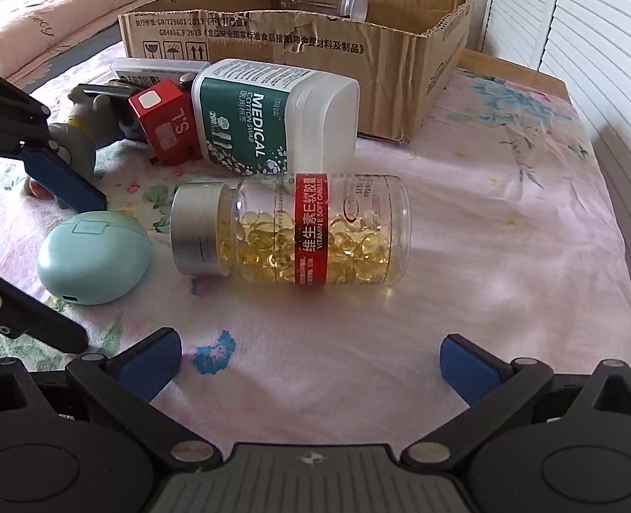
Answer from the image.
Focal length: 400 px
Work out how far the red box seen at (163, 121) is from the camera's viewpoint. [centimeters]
Around 20.7 centimeters.
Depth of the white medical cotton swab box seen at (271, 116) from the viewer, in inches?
The camera is 7.2 inches from the white medical cotton swab box seen at (271, 116).
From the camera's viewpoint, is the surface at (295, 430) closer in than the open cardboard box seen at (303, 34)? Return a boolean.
true
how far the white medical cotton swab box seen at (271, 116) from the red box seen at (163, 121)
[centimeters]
7.0 centimeters
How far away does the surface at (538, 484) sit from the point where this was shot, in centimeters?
The depth is 4.3 centimeters.
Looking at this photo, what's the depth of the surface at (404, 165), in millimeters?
Maybe 240 millimeters.
